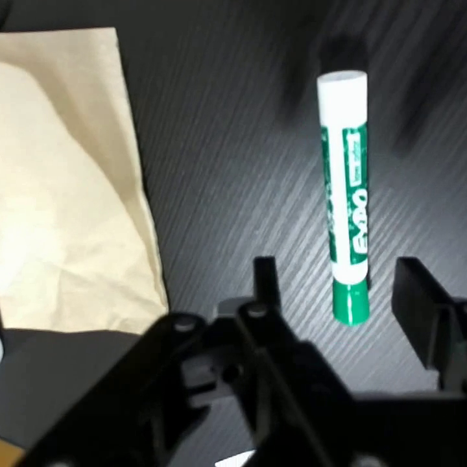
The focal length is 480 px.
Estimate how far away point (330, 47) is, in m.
0.18
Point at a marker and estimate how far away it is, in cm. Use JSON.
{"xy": [340, 85], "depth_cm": 15.9}
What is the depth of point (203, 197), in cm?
23.1
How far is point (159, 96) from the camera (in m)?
0.21
